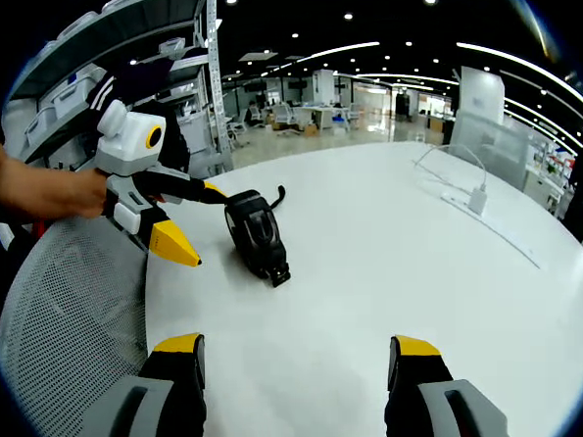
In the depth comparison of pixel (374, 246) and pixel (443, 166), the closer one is pixel (374, 246).
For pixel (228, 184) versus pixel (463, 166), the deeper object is pixel (463, 166).
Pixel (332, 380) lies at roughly 13.3 cm from the camera.
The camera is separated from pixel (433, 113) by 401.5 cm.
